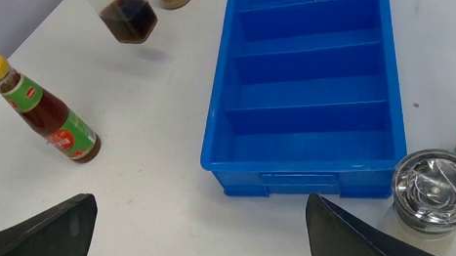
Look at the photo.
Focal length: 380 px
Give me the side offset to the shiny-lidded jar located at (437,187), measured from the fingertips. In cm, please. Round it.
Roughly 17 cm to the right.
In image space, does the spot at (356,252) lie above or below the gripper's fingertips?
The spot at (356,252) appears below the gripper's fingertips in the picture.
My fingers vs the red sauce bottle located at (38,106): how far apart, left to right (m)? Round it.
Approximately 0.21 m to the left.
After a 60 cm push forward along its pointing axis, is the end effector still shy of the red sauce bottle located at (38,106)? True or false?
False
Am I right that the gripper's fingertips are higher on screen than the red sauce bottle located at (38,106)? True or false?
False.
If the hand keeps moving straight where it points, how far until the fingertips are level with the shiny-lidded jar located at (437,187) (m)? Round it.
0.08 m or so.
